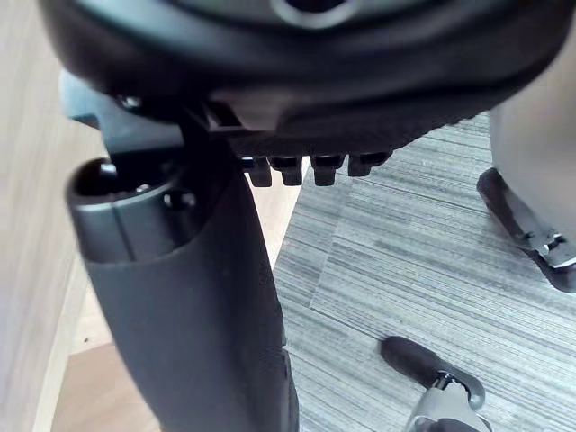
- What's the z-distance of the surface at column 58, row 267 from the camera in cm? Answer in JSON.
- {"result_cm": 25}
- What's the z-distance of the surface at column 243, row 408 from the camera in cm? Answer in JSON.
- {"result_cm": 6}
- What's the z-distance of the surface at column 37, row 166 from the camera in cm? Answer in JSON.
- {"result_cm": 27}
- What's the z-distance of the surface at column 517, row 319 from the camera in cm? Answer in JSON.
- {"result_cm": 51}
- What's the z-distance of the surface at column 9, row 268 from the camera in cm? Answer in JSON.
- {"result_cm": 28}
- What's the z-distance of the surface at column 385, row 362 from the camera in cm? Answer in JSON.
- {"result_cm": 58}
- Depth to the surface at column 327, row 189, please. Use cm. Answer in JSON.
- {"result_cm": 65}
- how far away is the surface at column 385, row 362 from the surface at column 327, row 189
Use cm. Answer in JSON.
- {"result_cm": 40}
